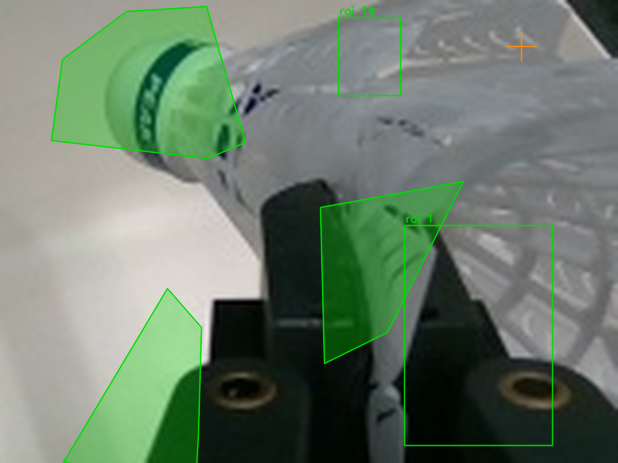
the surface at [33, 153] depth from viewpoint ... 306 millimetres
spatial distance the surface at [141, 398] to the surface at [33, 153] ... 100 millimetres
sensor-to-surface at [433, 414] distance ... 81 millimetres
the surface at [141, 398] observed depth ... 316 millimetres
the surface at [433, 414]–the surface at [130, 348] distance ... 259 millimetres
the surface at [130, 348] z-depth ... 326 millimetres
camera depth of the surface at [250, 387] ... 75 millimetres
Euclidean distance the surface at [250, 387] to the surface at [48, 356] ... 260 millimetres
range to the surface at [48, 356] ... 316 millimetres
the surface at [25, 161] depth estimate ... 308 millimetres
